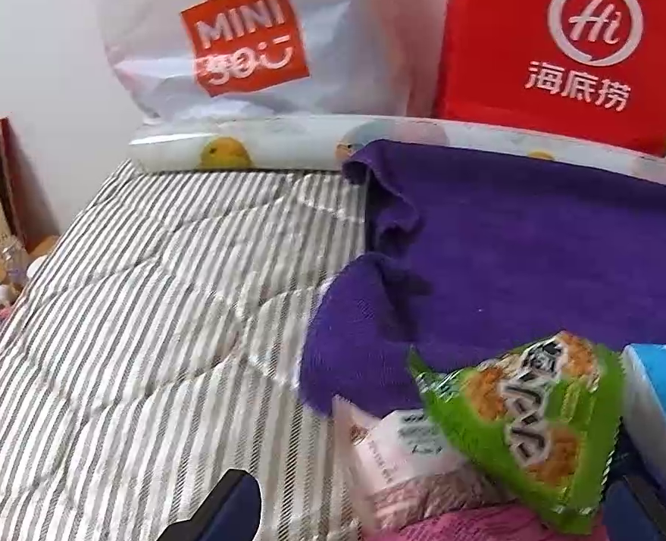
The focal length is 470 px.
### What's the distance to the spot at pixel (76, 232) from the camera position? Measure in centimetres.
Somewhere near 32.4 centimetres.

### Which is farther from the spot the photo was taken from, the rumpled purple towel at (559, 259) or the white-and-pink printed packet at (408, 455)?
the rumpled purple towel

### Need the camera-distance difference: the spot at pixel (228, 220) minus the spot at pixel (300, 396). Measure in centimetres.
I'd say 11.4 centimetres.

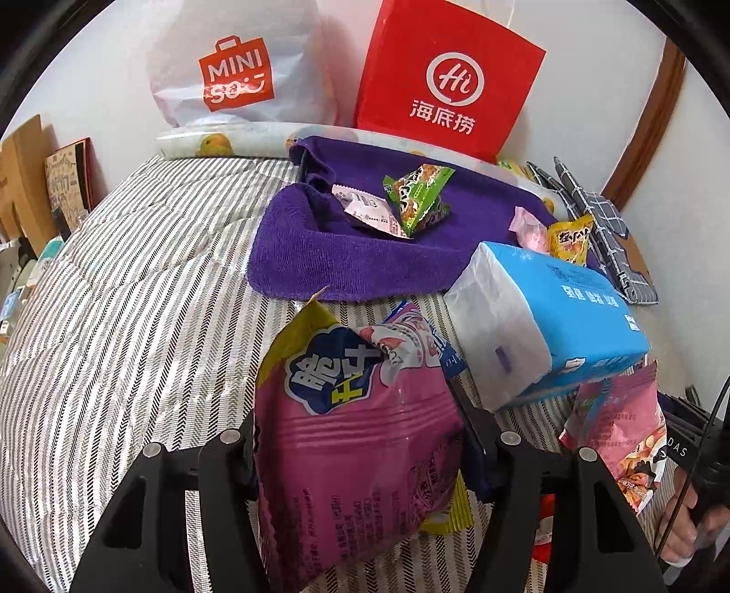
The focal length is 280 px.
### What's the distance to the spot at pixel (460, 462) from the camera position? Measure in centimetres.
Somewhere near 8.2 centimetres.

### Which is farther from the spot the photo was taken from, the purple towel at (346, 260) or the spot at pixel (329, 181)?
the spot at pixel (329, 181)

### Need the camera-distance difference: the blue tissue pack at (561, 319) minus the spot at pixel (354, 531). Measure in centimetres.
I'd say 5.7 centimetres.

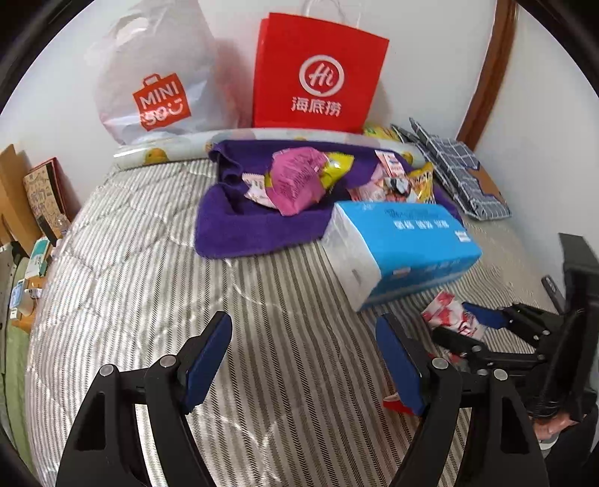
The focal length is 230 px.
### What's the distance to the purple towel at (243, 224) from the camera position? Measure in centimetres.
Somewhere near 19.8 centimetres.

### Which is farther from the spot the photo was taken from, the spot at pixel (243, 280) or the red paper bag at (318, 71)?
the red paper bag at (318, 71)

